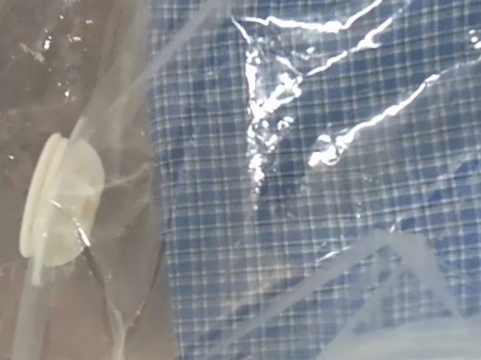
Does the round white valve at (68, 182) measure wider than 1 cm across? yes
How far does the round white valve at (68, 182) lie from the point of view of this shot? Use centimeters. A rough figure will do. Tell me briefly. Close to 19 cm.
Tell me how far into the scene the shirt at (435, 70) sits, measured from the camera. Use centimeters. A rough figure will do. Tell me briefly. About 17 cm.
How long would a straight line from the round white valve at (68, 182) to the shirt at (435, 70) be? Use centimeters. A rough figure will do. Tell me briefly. That's roughly 14 cm.
